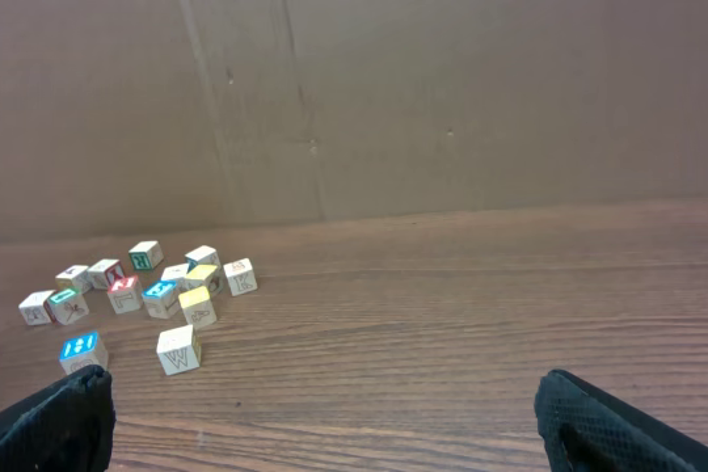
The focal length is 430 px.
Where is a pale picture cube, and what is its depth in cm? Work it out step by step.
Pixel: (237, 269)
Edge pixels: (236, 260), (245, 292)
Span in pixels = √((245 - 236)² + (292 - 260)²) = 33 px
Actual span ≈ 3.9 cm
Depth = focal length × actual span / span in pixels = 430 × 3.9 / 33 = 50.8 cm
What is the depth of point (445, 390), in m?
0.325
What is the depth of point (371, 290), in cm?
46.6
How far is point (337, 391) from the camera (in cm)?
34.1
